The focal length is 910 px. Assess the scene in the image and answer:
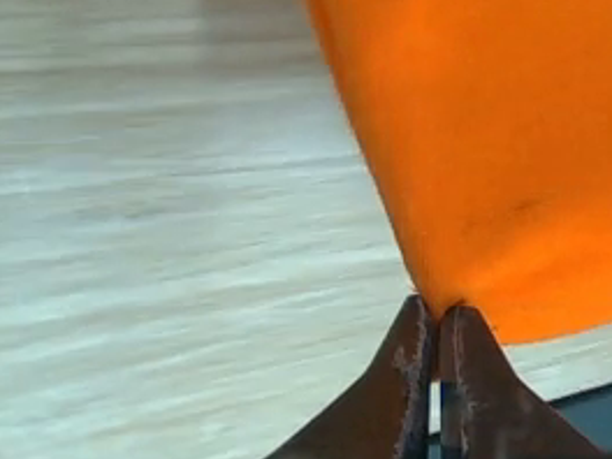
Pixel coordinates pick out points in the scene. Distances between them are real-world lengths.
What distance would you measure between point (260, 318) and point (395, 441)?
167 millimetres

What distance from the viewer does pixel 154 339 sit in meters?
0.246

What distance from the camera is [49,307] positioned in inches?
9.16

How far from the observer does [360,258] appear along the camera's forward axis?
10.29 inches

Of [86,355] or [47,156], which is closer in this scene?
[47,156]

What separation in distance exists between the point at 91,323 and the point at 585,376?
174mm

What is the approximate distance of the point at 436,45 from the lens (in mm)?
233

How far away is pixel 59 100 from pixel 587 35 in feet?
0.457

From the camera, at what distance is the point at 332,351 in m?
0.270

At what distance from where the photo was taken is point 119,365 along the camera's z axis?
24.5cm

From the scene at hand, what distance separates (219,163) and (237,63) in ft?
0.084

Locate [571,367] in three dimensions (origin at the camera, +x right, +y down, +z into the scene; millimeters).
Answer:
(94, 49, 312)

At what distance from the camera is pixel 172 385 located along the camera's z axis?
0.833ft

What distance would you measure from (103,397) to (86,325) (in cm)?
2.2

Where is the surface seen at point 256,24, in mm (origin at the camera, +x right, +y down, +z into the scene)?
(-11, -50, 225)

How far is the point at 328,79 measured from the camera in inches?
9.33

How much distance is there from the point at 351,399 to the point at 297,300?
0.154 m

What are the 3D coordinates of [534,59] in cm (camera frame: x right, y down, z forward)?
(6.3, -4.7, 24.4)

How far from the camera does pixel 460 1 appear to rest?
0.233 metres
